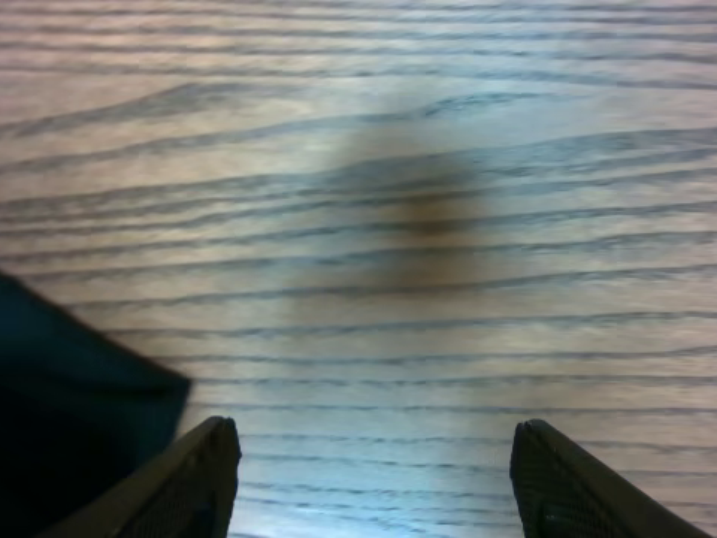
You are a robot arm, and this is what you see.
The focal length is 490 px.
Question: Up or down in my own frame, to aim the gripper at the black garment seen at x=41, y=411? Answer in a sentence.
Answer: To aim directly at the black garment seen at x=41, y=411, the end effector must shift, in its own frame, down.

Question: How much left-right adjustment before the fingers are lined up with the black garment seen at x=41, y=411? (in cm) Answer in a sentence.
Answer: The side offset from the fingertips to the black garment seen at x=41, y=411 works out to 10.0 centimeters to the left.

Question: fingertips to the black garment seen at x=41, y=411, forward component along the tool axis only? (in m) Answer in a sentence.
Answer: The approach-axis offset between the TCP and the black garment seen at x=41, y=411 is 0.040 meters.

